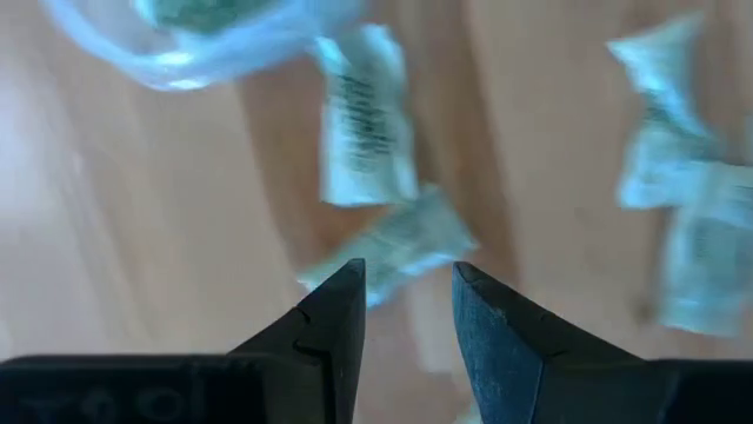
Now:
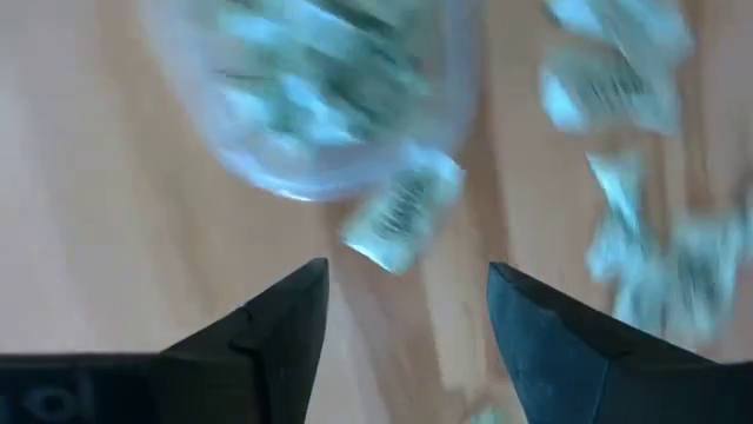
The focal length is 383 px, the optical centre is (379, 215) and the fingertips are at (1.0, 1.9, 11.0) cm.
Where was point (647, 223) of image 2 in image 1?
[707, 121]
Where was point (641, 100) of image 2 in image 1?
out of view
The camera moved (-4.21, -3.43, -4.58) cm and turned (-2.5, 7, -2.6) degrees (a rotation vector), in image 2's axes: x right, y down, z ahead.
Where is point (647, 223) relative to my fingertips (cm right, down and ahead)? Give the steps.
Same point in image 1: (707, 121)
Lens distortion: small
Without the rotation = (707, 121) rotated by (2.5, -7, 2.6) degrees = (640, 125)
Shift in y = 125 - 223 = -98 px
Pixels from centre = 125 - 215 = -90 px
Depth = (focal length × move down - pixels from centre × move ahead) / shift = (383 × (-3.43) - (-90) × (-4.58)) / (-98) = (-1313.69 - 412.2) / (-98) = -1725.89 / (-98) = 17.6 cm
Right of the camera ≈ 12.5 cm
Down from the camera ≈ 0.4 cm
From the fingertips = (right, down, depth) - fingertips = (12.5, 0.4, 17.6) - (1.0, 1.9, 11.0) = (11.5, -1.5, 6.6) cm
Between the fingers? no
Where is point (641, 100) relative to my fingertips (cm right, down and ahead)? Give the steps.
Same point in image 1: out of view, so can't triangulate
Estimated depth ≈ 17.3 cm
Right of the camera ≈ 12.0 cm
Down from the camera ≈ -5.3 cm
From the fingertips = (right, down, depth) - fingertips = (12.0, -5.3, 17.3) - (1.0, 1.9, 11.0) = (11.0, -7.2, 6.3) cm
Between the fingers? no
